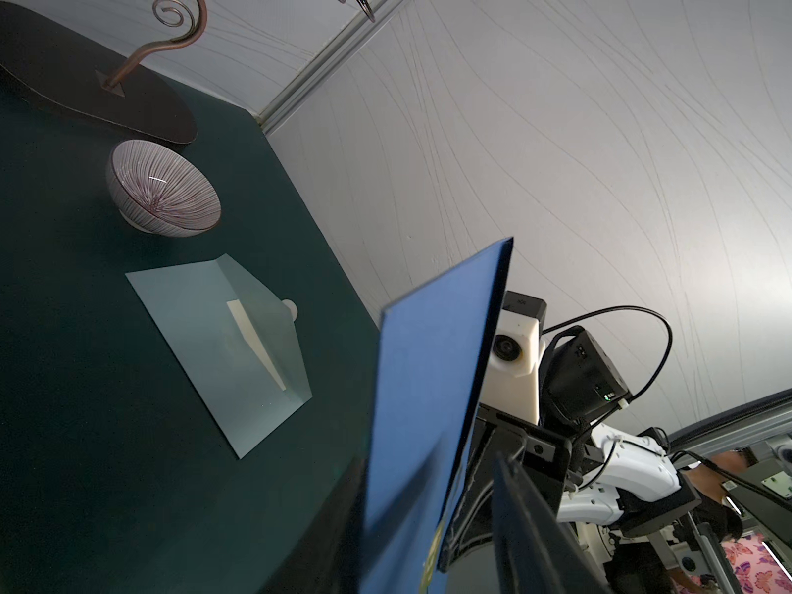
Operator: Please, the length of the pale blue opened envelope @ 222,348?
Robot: 21.8 centimetres
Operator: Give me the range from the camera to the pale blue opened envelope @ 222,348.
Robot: 39.4 centimetres
